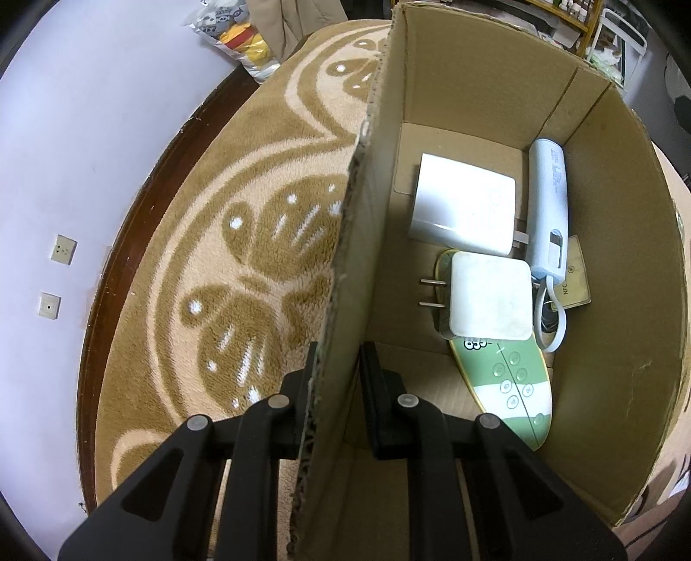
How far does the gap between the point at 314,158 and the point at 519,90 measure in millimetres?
167

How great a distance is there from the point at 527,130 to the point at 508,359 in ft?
0.532

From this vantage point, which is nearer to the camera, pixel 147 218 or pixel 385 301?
pixel 385 301

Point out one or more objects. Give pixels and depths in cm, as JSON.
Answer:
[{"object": "open brown cardboard box", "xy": [483, 86], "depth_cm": 11.8}, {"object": "larger", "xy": [464, 212], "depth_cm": 12.9}]

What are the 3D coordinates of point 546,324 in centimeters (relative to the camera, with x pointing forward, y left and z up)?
(13.1, -13.0, -2.7)

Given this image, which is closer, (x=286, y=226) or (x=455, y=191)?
(x=455, y=191)

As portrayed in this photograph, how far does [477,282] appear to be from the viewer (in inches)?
4.83

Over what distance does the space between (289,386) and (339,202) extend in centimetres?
13.8

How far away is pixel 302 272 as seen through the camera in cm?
18.0

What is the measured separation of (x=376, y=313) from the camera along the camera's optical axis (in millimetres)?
151

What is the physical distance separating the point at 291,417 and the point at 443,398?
9.8cm

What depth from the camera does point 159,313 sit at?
0.641 ft

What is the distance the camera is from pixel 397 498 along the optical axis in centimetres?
12.4

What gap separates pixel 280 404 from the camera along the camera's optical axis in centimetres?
7.5

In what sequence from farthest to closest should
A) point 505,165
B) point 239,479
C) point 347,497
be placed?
point 505,165, point 347,497, point 239,479

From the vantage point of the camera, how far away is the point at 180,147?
0.771 meters

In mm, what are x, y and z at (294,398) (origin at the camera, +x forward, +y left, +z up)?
(80, 15, -38)

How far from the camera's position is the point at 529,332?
0.370 feet
